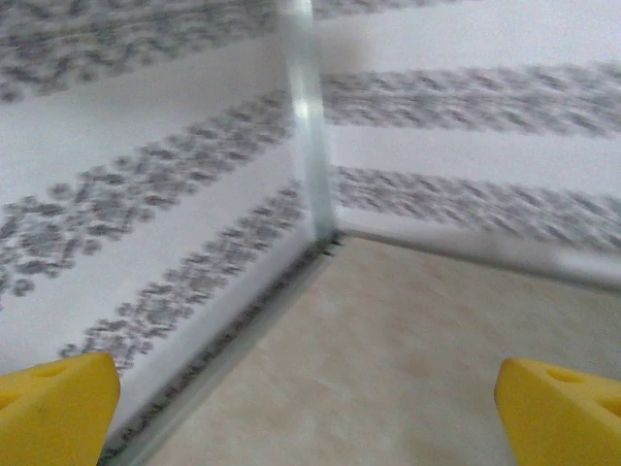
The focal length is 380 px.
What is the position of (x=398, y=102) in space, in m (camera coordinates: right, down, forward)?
(0.118, -0.167, 0.475)

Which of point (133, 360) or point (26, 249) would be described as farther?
point (133, 360)

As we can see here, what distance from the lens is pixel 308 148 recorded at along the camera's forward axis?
55.3 centimetres

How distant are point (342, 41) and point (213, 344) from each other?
41.7 cm

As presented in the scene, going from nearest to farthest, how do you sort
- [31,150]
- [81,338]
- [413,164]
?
[31,150]
[81,338]
[413,164]

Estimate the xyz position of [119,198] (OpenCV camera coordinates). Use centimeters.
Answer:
(-16.9, -3.5, 35.0)

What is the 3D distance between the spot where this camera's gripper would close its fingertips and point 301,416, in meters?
0.298

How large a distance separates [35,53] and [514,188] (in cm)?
48.6

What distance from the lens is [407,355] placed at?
15.68 inches

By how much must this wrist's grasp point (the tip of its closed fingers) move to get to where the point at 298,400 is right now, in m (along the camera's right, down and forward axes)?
(-0.006, 0.127, 0.281)

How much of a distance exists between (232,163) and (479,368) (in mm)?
347

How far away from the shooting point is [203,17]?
0.380 meters

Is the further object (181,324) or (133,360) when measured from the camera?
(181,324)

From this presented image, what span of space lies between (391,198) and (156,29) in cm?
36.1

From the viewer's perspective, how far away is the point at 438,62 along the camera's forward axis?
425mm

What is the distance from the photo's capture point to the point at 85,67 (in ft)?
0.990

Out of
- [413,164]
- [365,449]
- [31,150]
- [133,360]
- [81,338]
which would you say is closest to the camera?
[31,150]

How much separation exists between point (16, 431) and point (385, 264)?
49.5cm

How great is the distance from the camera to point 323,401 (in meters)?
0.369

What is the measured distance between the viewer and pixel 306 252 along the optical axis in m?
0.630

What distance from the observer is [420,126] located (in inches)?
18.70

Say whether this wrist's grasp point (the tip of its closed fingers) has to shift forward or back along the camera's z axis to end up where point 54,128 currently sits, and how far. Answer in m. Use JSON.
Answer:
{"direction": "forward", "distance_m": 0.199}

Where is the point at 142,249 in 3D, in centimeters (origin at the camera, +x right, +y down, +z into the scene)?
(-16.1, 1.3, 38.0)

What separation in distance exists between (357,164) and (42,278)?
0.407 m

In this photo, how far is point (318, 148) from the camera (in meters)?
0.558

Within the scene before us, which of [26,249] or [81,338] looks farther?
[81,338]

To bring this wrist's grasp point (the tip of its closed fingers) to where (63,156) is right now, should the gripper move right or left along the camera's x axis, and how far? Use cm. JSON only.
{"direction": "left", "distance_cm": 19.3}
